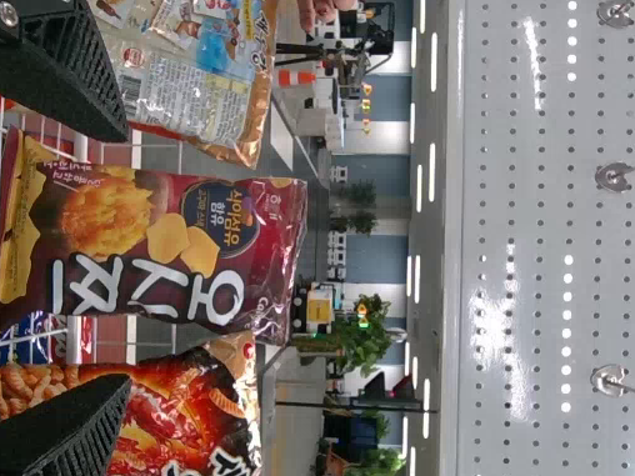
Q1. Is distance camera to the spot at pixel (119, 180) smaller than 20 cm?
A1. no

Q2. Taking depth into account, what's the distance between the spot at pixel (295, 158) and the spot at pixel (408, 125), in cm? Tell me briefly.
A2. ~190.3 cm

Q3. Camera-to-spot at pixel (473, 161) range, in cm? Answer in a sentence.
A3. The camera is 43.5 cm from the spot at pixel (473, 161).

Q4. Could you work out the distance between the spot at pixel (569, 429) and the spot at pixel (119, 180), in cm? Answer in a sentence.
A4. The distance is about 42.9 cm.

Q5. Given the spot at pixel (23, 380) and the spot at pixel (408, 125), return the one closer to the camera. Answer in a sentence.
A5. I'd say the spot at pixel (23, 380).

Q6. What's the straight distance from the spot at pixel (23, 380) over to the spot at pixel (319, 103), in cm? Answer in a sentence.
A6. My estimate is 700.2 cm.

